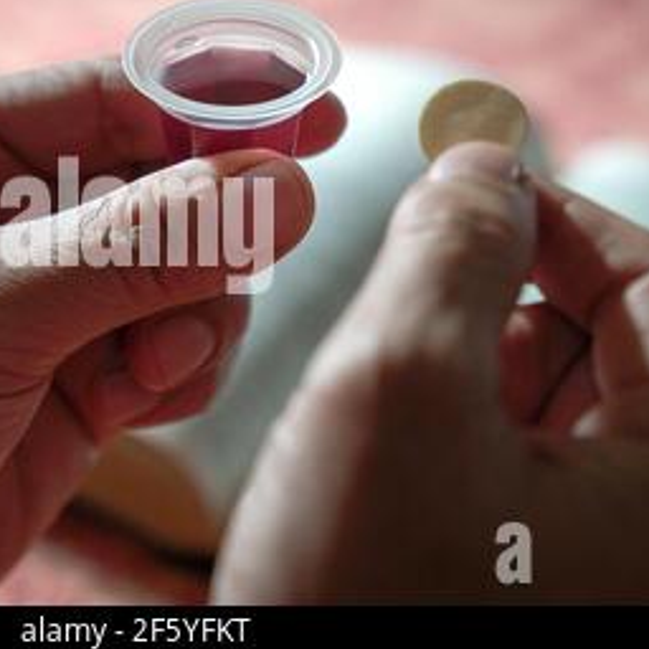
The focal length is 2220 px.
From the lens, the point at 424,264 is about 33.8 centimeters away.
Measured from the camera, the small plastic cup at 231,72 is 41.2 centimeters away.
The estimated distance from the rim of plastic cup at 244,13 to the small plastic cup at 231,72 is 1.1 centimeters.
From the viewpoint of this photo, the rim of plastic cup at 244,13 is 41.2 centimeters away.
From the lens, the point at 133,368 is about 45.4 centimeters away.
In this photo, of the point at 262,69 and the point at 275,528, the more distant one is the point at 262,69.
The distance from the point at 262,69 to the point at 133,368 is 7.5 centimeters.
